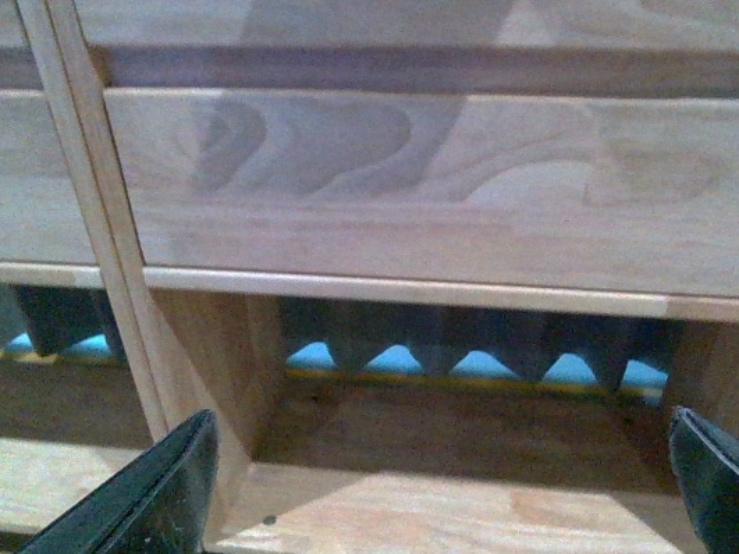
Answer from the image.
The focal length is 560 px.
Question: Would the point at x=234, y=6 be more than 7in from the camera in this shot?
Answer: Yes

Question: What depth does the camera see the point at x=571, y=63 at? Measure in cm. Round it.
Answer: 32cm

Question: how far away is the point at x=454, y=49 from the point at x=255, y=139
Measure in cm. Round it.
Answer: 14cm

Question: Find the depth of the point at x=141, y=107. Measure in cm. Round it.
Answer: 39cm

